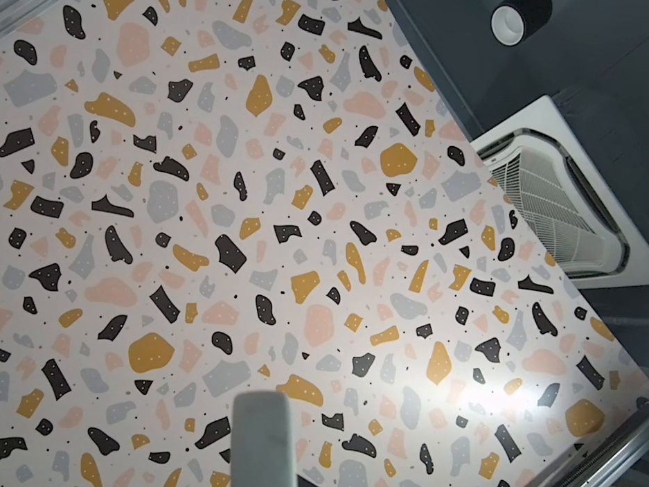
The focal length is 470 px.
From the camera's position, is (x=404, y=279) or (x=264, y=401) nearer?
(x=264, y=401)

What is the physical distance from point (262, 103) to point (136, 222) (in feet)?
0.887

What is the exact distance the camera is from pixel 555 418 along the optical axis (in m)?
0.818

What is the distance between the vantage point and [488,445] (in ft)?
2.571

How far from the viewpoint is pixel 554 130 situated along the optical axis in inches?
92.37

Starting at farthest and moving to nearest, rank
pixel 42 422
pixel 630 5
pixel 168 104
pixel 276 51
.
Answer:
pixel 630 5, pixel 276 51, pixel 168 104, pixel 42 422

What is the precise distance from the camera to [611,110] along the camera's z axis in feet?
7.861

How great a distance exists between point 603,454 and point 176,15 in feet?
3.017

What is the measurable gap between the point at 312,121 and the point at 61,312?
1.584 ft

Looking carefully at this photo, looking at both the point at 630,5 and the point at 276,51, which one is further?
the point at 630,5

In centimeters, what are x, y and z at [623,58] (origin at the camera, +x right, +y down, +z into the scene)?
(150.5, -87.7, 273.1)

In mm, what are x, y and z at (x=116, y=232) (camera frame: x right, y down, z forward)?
(-319, -14, 672)

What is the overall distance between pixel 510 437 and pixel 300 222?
473 millimetres

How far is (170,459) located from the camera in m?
0.652

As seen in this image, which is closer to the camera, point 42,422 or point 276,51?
point 42,422

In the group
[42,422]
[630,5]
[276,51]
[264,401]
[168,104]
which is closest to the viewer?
[264,401]

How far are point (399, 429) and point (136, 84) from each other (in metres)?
0.655

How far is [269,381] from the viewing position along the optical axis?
2.337 feet

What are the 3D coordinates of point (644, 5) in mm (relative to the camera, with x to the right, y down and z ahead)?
(1480, -1041, 2537)

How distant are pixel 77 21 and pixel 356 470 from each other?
0.773m

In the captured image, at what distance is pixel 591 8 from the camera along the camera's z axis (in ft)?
8.884

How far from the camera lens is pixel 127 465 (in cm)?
63.2

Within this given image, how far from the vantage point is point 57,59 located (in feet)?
2.188
